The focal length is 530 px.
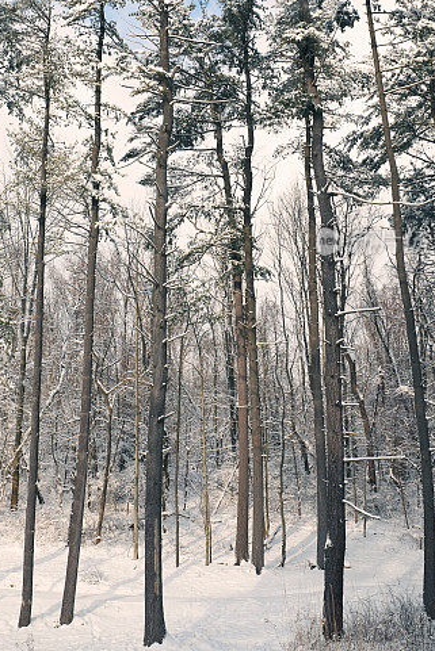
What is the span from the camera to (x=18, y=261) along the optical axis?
2647 cm

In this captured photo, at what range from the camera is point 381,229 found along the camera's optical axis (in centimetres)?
1666

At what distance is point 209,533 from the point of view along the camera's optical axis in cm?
2094

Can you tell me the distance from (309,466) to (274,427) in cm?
371

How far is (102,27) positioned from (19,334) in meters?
15.3

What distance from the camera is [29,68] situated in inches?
528

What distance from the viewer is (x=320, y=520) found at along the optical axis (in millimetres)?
18055

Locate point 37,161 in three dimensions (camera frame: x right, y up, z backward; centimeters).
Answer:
(-513, 466, -1419)

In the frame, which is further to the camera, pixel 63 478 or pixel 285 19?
pixel 63 478

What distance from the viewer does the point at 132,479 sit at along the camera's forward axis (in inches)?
1073

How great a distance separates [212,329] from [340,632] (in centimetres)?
1880

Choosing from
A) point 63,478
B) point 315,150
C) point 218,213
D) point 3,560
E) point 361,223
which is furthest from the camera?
point 63,478

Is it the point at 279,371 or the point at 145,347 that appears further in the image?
the point at 279,371

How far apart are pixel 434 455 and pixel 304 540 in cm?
1026

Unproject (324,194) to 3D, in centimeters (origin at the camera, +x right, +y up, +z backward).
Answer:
(217, 271, -1078)

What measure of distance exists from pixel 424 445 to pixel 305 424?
60.9ft

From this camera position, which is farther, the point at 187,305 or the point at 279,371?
the point at 279,371

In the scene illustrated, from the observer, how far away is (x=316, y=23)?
10592 mm

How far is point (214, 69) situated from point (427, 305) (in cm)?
1674

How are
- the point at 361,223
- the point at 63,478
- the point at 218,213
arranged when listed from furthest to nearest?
the point at 63,478
the point at 361,223
the point at 218,213

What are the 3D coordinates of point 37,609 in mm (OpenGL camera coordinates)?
(-4978, -7625, -15476)

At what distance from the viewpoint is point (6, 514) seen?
24027 millimetres

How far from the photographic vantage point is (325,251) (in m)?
10.6
